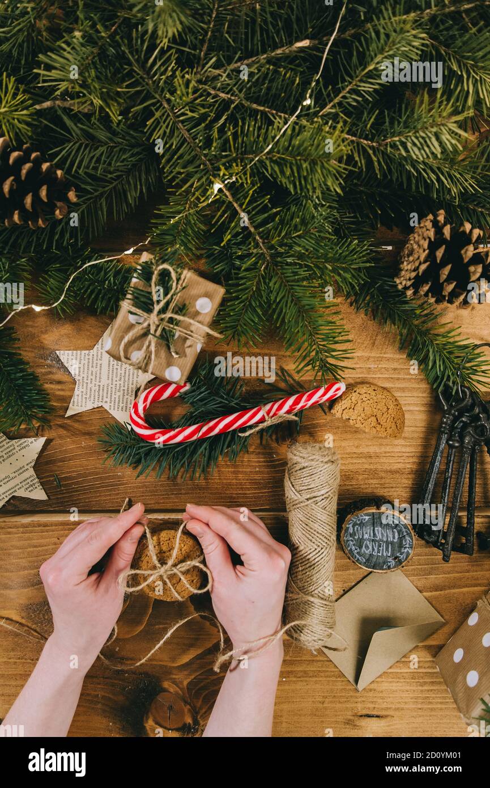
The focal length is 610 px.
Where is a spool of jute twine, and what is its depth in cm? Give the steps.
Location: (311, 541)
Edges: (310, 648), (312, 443)
Apparent span = sqrt((312 - 310)^2 + (648 - 443)^2) = 205 px
Real span ≈ 15.5 cm
Distance = focal length * real span / apparent span = 610 * 15.5 / 205 = 46.1 cm
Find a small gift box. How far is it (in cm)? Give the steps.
Location: (163, 320)
Edges: (142, 370), (187, 270)
Apparent span = sqrt((187 - 142)^2 + (370 - 270)^2) = 110 px
Real span ≈ 8.0 cm
Distance = focal length * real span / apparent span = 610 * 8.0 / 110 = 44.4 cm
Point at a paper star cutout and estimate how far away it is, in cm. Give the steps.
Location: (102, 381)
Edges: (56, 350), (131, 403)
Apparent span = sqrt((131 - 56)^2 + (403 - 350)^2) = 92 px
Real span ≈ 7.4 cm
Distance = focal length * real span / apparent span = 610 * 7.4 / 92 = 49.1 cm
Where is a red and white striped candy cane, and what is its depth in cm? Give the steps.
Location: (221, 420)
Edges: (131, 422), (344, 391)
Apparent span = sqrt((344 - 131)^2 + (422 - 391)^2) = 215 px
Real span ≈ 16.1 cm
Distance = focal length * real span / apparent span = 610 * 16.1 / 215 = 45.7 cm
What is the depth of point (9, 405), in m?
0.462
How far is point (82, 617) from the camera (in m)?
0.460
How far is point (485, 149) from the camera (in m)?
0.433
